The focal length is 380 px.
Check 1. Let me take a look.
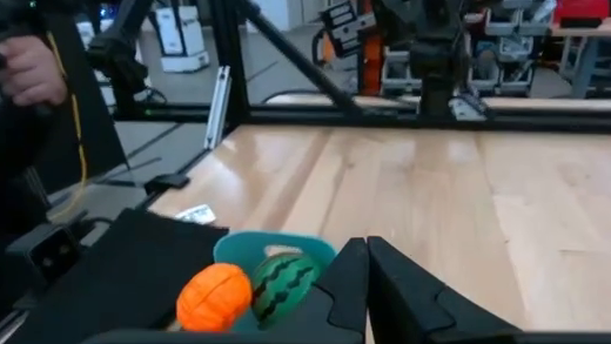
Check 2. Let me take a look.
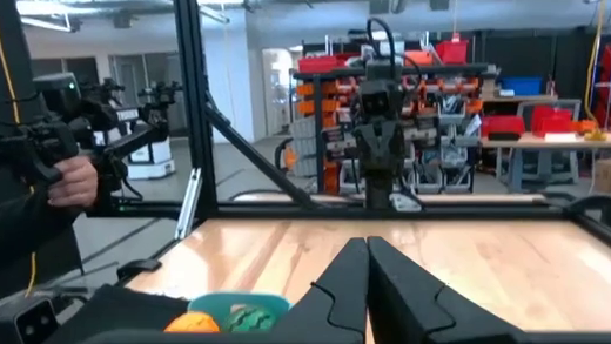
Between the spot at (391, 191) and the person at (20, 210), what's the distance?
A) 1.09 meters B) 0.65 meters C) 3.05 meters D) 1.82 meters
B)
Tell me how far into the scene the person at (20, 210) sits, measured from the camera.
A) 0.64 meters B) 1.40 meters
A)
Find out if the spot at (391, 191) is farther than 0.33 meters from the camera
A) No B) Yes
B)
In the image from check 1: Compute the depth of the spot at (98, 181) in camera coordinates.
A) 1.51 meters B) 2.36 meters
B)
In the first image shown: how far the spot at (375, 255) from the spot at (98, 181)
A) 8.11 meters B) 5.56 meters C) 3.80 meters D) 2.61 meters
D)
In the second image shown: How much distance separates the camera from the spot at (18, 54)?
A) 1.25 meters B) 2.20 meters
B)
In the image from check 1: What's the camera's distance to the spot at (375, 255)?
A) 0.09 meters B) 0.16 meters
A)
